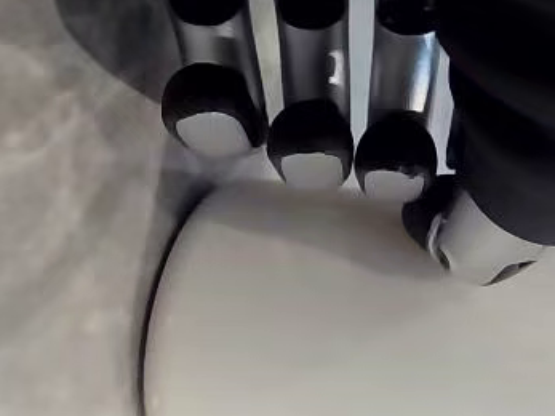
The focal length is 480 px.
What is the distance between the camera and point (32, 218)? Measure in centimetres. 8.2 cm
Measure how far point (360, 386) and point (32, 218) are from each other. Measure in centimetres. 6.6 cm
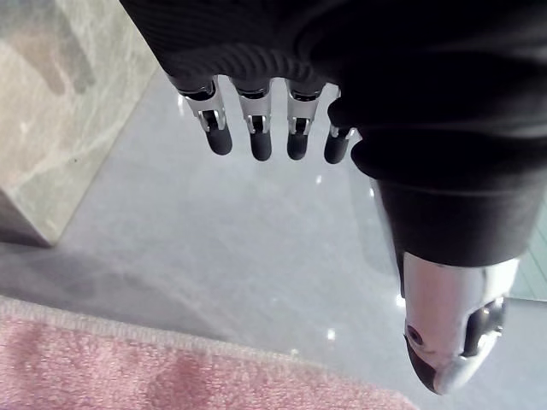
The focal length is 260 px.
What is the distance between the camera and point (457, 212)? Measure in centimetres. 5.5 cm
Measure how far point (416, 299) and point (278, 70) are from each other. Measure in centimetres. 8.5 cm
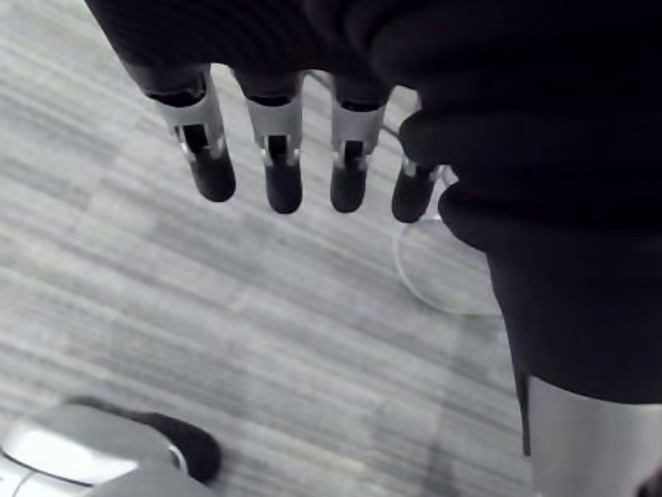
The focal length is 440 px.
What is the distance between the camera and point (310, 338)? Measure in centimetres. 62.6 cm
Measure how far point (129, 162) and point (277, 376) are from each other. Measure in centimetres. 35.6 cm
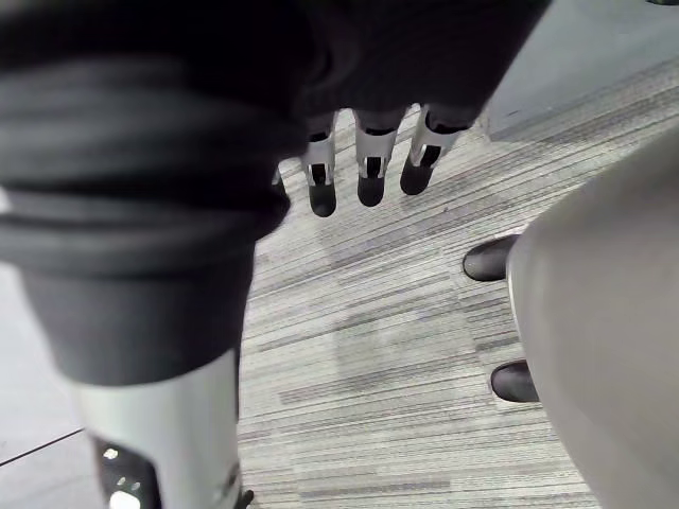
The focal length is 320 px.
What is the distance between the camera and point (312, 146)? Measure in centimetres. 12.1 cm
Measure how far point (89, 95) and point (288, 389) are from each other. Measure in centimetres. 83.9 cm
